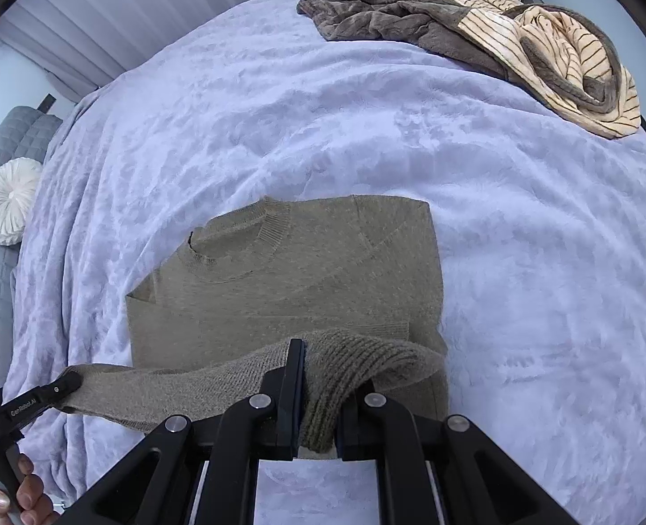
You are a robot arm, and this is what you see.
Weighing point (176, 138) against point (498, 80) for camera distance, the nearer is point (498, 80).
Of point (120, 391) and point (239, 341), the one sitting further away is point (239, 341).
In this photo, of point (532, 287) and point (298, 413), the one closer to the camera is point (298, 413).
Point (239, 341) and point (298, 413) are 24.9 cm apart.
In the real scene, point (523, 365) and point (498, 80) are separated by 39.6 cm, point to point.
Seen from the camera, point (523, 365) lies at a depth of 21.3 cm.
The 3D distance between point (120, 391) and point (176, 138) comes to 48.2 cm.
